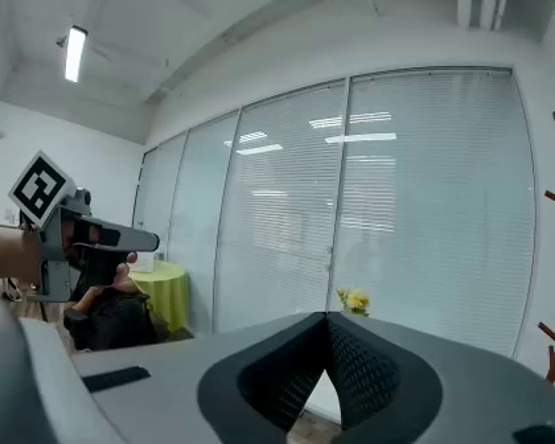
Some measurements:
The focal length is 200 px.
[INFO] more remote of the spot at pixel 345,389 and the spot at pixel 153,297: The spot at pixel 153,297.
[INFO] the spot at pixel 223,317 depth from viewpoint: 1734 millimetres.
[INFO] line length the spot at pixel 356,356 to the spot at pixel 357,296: 811 millimetres.
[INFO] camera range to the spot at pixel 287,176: 1414 millimetres.
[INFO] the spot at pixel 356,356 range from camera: 77 millimetres.
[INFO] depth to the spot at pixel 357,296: 783 millimetres.
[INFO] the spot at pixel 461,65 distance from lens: 673 millimetres.
